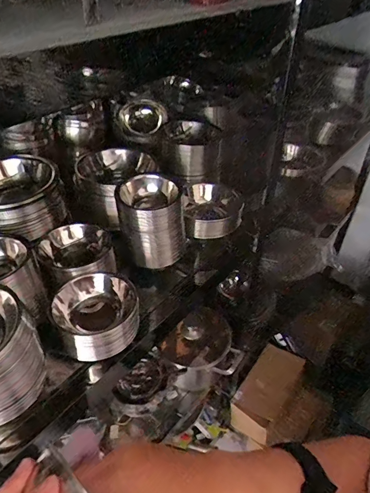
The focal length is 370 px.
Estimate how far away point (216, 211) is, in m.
0.776
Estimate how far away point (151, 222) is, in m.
0.659
